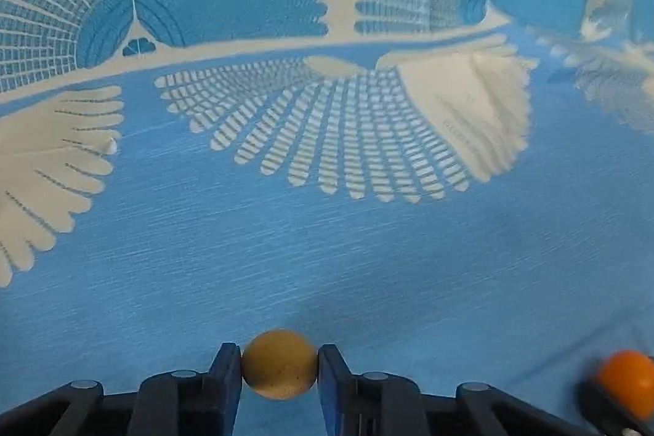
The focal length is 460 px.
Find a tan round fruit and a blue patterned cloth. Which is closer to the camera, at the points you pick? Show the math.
Tan round fruit: pixel (278, 364), depth: about 13.5 cm
Blue patterned cloth: pixel (295, 239), depth: about 21.5 cm
Comparison: 13.5 < 21.5
Closer to the camera: tan round fruit
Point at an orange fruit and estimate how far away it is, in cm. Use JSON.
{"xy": [629, 382], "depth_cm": 15.2}
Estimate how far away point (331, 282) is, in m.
0.20
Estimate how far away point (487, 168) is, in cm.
24.1
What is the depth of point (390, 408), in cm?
8.6
